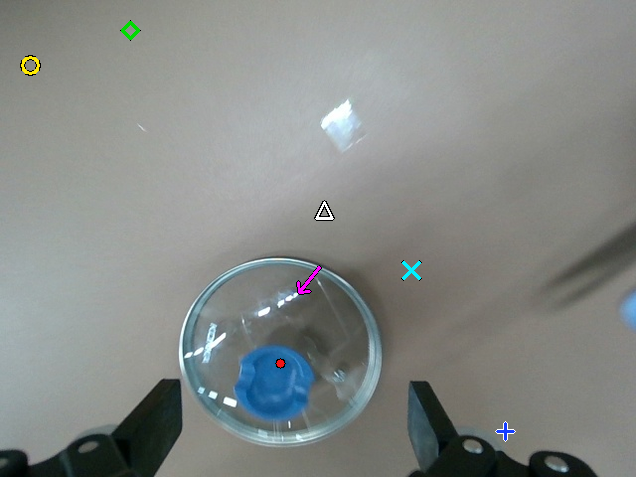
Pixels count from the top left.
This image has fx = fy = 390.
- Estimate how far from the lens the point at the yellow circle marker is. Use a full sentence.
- The z-distance from the camera to the point at the yellow circle marker is 12 inches.
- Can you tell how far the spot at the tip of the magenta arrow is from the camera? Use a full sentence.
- The spot at the tip of the magenta arrow has a depth from the camera of 13 inches.
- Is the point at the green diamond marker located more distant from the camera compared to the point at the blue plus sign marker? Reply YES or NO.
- NO
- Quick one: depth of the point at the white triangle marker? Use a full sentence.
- The distance from the camera to the point at the white triangle marker is 12 inches.
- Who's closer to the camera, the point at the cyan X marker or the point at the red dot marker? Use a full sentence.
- Between the point at the red dot marker and the point at the cyan X marker, the nearer to the camera turns out to be the point at the red dot marker.
